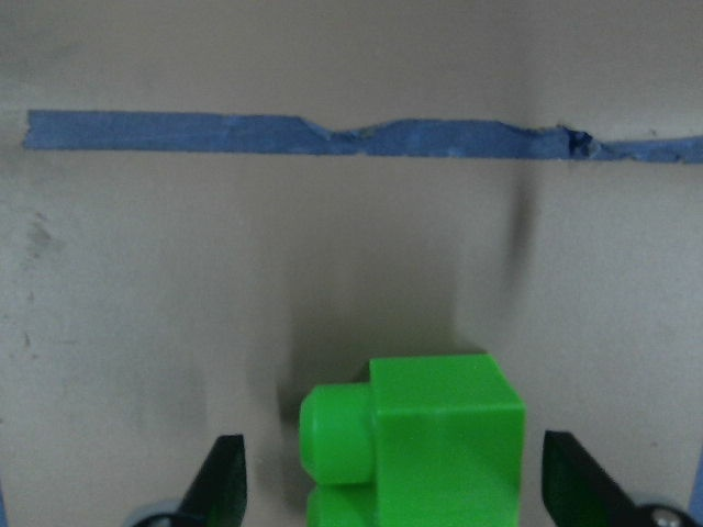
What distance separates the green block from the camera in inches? 5.0 in.
